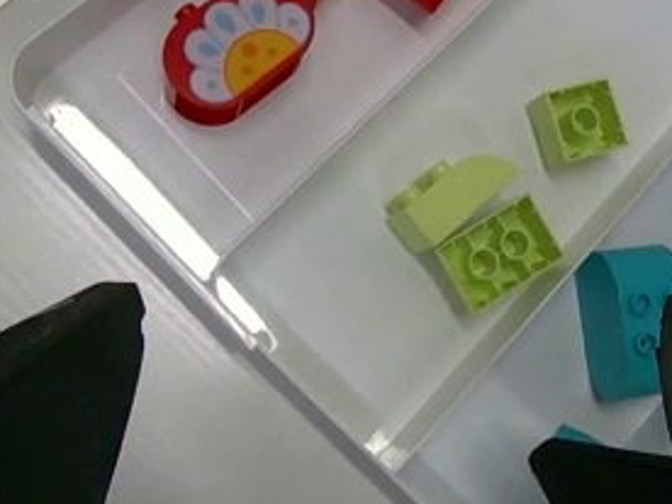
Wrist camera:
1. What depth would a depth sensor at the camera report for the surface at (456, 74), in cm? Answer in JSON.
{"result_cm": 41.1}
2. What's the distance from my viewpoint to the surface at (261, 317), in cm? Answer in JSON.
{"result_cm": 38.7}
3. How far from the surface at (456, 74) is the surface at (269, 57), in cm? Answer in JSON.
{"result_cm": 9.0}
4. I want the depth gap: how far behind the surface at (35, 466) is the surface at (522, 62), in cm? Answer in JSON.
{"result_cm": 30.0}
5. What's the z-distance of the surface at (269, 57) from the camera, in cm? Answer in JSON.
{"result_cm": 36.7}
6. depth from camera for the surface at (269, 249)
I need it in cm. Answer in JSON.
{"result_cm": 38.9}
